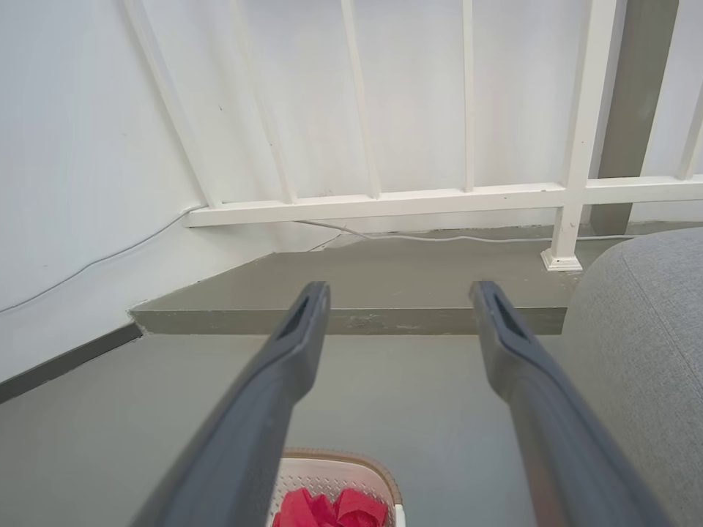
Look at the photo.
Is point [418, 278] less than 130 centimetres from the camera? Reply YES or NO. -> YES
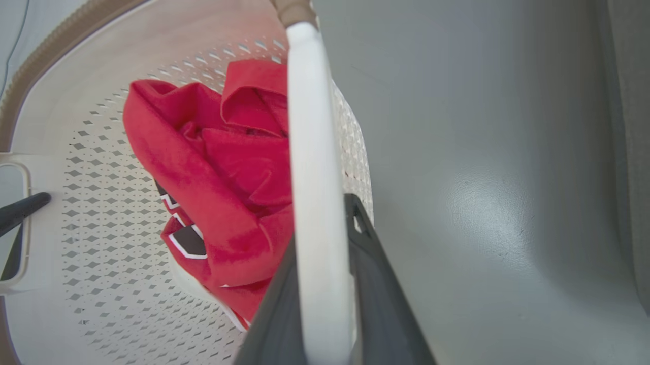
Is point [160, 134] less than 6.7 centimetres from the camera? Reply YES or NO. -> NO
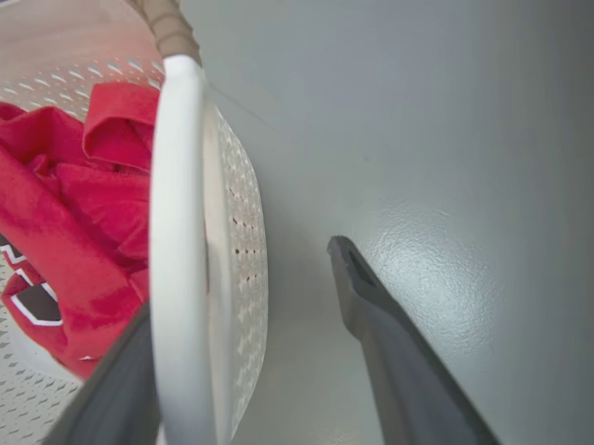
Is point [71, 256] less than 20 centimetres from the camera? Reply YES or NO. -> YES
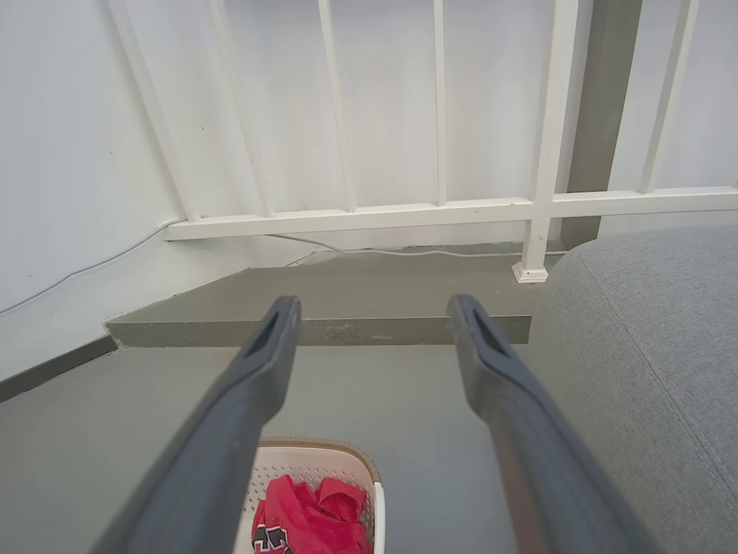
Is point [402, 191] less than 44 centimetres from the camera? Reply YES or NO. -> NO
